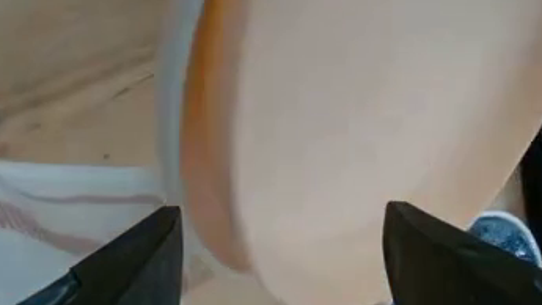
The distance between the lens and the spot at pixel column 289, row 247 is 161 millimetres.
The distance from the camera to the spot at pixel column 346, row 71 is 165 millimetres.
A string stretched from the spot at pixel column 437, row 304 to the spot at pixel column 479, row 153 would measure 147 millimetres.
In the real scene, the spot at pixel column 454, row 40 and the spot at pixel column 140, row 46 are separated by 126 millimetres, point to point.
The spot at pixel column 479, row 153 lies at roughly 217 millimetres from the camera.
In this image, the depth of the spot at pixel column 454, row 40 is roughly 195 millimetres.
